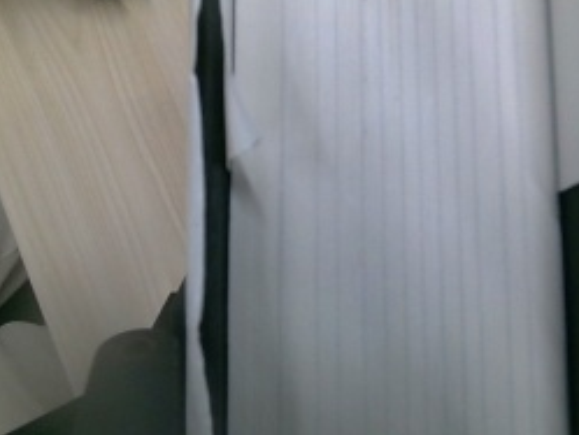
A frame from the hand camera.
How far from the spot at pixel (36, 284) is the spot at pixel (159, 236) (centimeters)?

~7 centimeters

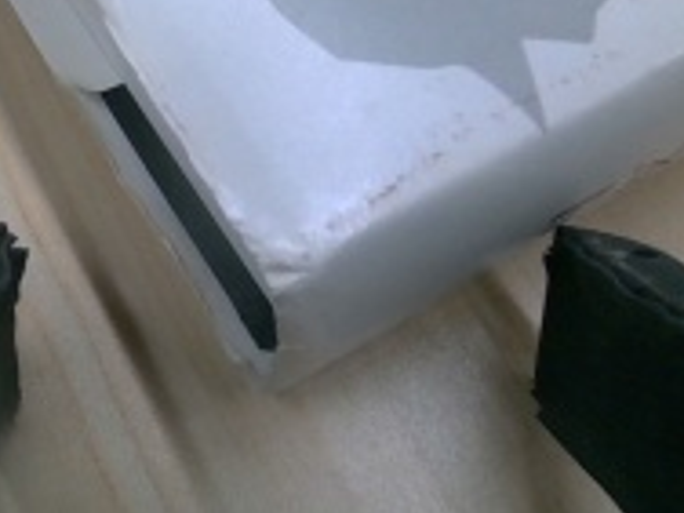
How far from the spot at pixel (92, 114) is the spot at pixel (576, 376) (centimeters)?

~8 centimeters

